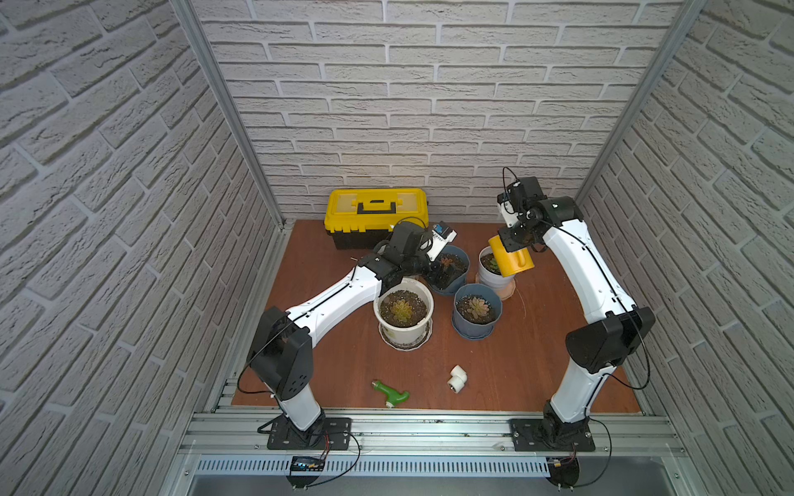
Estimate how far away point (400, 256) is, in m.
0.630
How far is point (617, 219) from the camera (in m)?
0.969
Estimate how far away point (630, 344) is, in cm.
49.1
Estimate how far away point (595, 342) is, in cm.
47.9
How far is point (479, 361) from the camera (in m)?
0.879
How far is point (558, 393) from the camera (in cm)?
64.8
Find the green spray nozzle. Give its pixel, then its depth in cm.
(394, 398), 80.2 cm
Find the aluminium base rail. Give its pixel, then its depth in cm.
(372, 434), 77.0 cm
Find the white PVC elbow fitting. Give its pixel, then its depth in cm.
(459, 377), 82.0 cm
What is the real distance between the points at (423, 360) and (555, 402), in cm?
35.9
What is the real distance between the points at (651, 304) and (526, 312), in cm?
32.9
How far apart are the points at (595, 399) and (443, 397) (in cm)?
36.5
